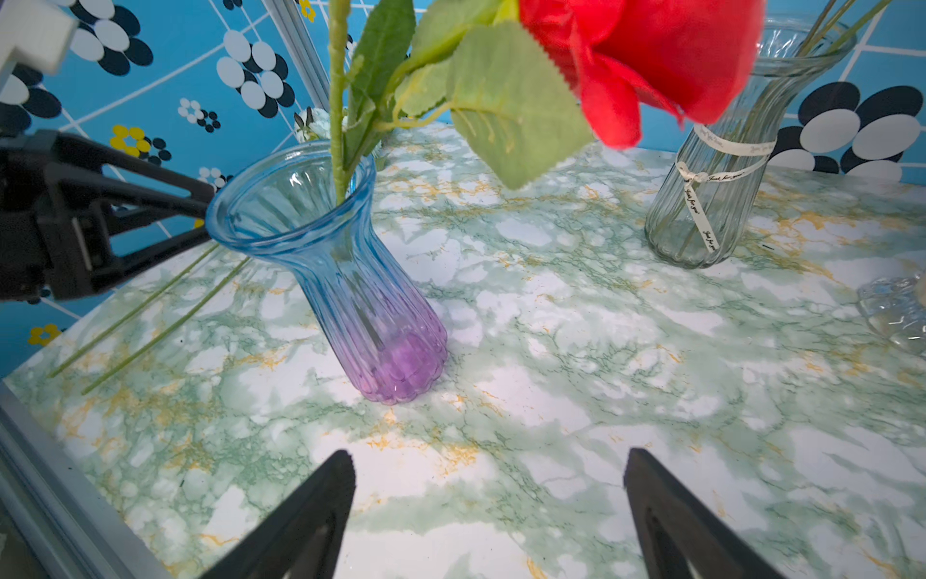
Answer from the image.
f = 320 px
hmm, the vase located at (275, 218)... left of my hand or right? Left.
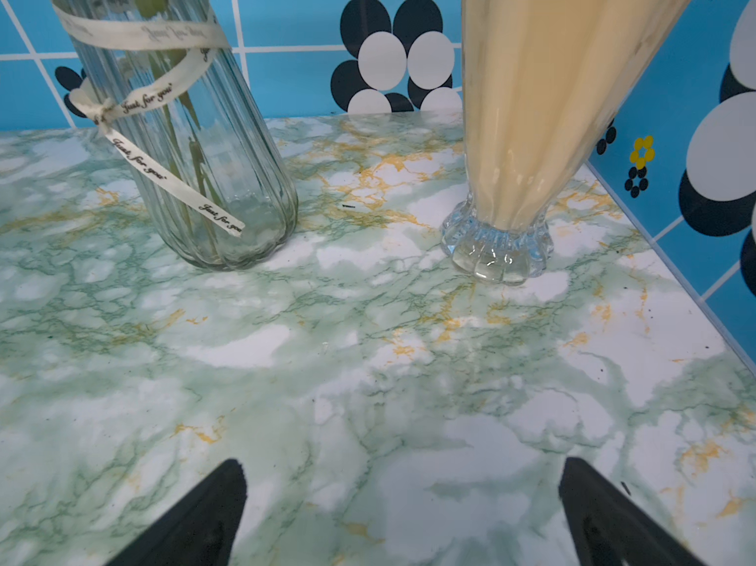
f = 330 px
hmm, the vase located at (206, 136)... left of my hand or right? Left.
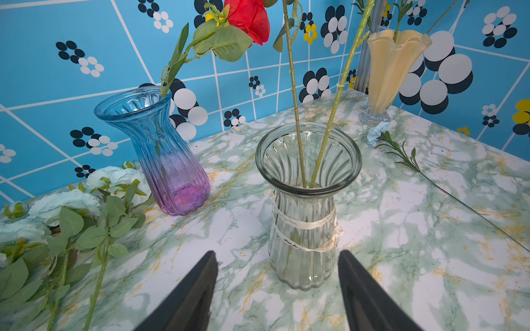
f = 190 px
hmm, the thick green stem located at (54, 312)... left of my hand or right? Left.
